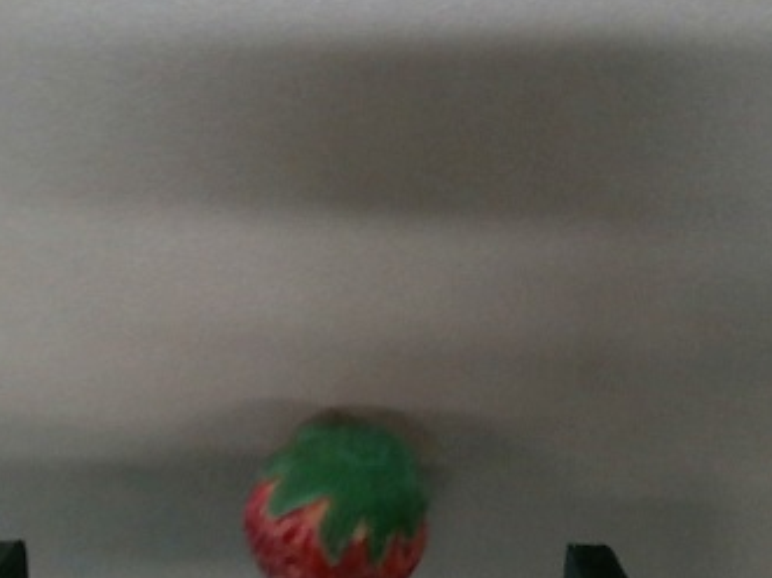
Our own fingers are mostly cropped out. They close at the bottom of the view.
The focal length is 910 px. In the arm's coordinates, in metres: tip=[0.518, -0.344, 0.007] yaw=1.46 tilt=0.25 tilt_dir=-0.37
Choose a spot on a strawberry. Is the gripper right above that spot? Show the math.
Strawberry: at (335, 513)
Going straight down, the gripper lands at: (298, 563)
Error right in the picture ≈ 0.008 m
Error up in the picture ≈ 0.018 m
Picture right, in the arm's axes = (cos(yaw), sin(yaw)) = (cos(1.46), sin(1.46)) = (0.111, 0.994)
Picture up, in the arm's axes = (-sin(yaw), cos(yaw)) = (-0.994, 0.111)
Move = error right × picture right + error up × picture up = 0.008 × (0.111, 0.994) + 0.018 × (-0.994, 0.111) = (-0.017, 0.010) m
New position = tip + move = (0.518, -0.344) + (-0.017, 0.010) = (0.501, -0.334) m
Length of the move = √((-0.017)² + 0.010²) = 0.01972 m
Lined up (within 0.02 m)? 0.01972 < 0.02, so yes
